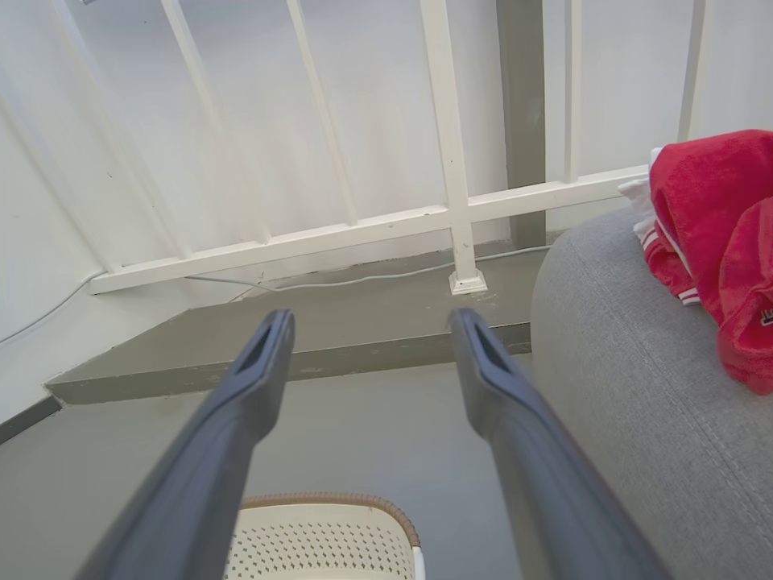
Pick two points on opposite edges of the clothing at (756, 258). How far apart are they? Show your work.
True size ≈ 15.4 cm
Edge pixels: (756, 130), (756, 392)
Apparent size = 392 − 130 = 262 px
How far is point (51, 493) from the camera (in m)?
0.74
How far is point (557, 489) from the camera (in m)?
0.06
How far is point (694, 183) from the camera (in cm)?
24.3
